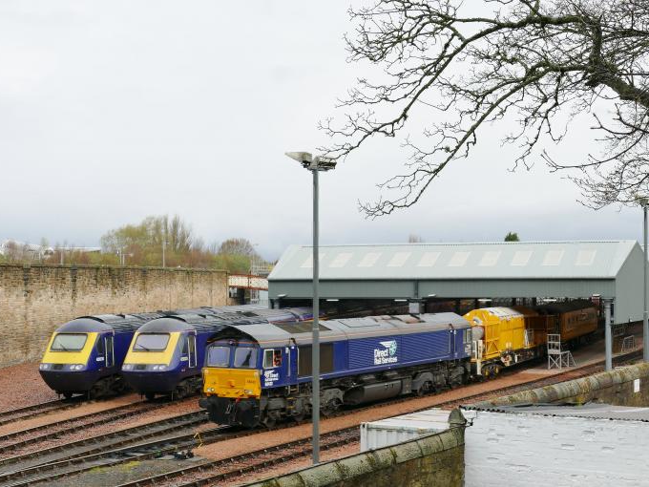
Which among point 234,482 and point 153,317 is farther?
point 153,317

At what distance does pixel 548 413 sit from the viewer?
11527 mm

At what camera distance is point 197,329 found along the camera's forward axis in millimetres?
27484

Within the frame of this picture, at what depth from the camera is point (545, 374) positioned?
34104 mm

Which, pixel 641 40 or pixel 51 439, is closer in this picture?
pixel 641 40

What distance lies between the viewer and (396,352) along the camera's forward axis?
26523 mm

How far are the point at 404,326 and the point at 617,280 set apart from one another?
11646mm

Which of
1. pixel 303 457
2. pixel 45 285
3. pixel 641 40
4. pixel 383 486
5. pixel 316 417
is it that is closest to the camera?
pixel 641 40

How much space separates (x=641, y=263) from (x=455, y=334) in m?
13.7

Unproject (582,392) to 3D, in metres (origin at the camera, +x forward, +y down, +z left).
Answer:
(16.95, 3.28, -5.66)

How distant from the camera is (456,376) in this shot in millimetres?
29925

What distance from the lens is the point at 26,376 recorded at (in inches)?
1335

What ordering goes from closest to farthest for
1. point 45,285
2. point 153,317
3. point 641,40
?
point 641,40 → point 153,317 → point 45,285

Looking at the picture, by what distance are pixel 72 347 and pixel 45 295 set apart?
12.6m

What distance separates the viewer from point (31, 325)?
37.6 metres

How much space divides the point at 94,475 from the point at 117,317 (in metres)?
13.0

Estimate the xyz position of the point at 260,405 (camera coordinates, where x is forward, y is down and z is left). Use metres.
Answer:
(21.74, 4.50, 1.79)

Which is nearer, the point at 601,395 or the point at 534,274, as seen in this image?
the point at 601,395

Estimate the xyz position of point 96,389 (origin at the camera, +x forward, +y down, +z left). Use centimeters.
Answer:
(2797, 518, 810)

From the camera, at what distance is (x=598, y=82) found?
8.26m

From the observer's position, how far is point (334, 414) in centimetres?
2437

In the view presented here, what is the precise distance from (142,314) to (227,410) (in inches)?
462

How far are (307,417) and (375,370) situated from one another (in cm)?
305
